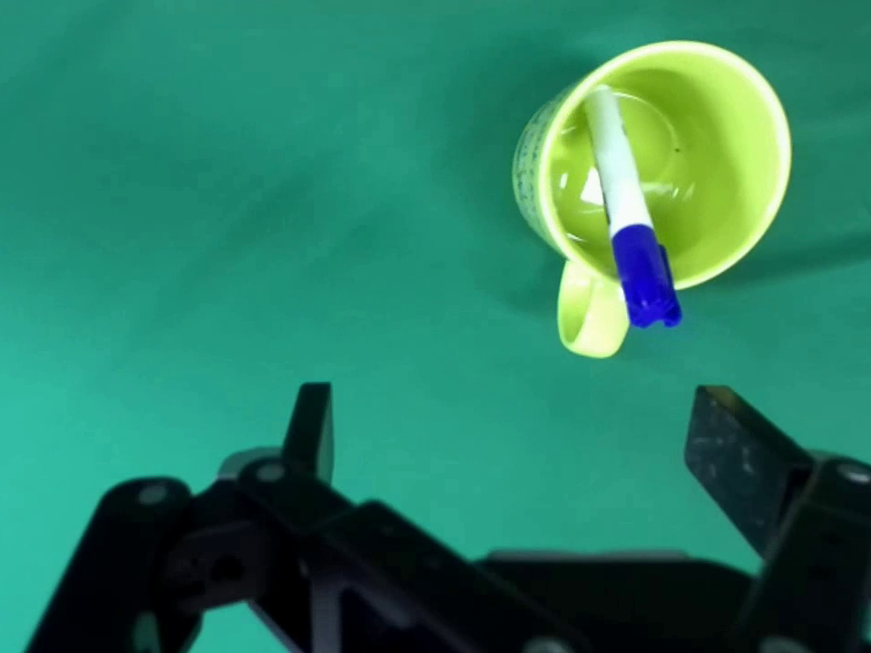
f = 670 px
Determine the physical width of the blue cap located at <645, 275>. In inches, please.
Side to side, the width of the blue cap located at <645, 275> is about 0.6 inches.
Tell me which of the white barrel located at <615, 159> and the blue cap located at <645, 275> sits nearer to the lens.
Comparing the white barrel located at <615, 159> with the blue cap located at <645, 275>, the nearer to the camera is the blue cap.
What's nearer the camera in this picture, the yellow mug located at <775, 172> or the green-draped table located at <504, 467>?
The yellow mug located at <775, 172> and the green-draped table located at <504, 467> differ in depth, and the closer of them is the yellow mug.
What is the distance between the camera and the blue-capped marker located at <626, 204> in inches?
The distance between the lens and the blue-capped marker located at <626, 204> is 9.8 inches.
